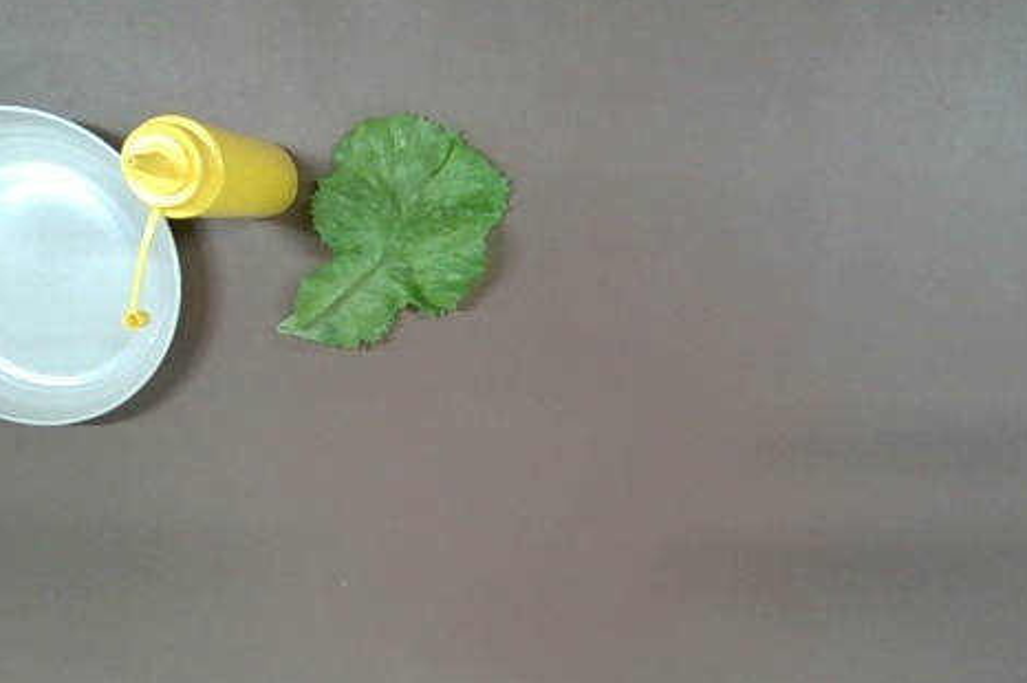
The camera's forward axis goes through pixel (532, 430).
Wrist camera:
1. x, y, z in centimeters of the leaf relative to the camera (x forward, y right, z up)?
(52.4, -7.5, 14.1)
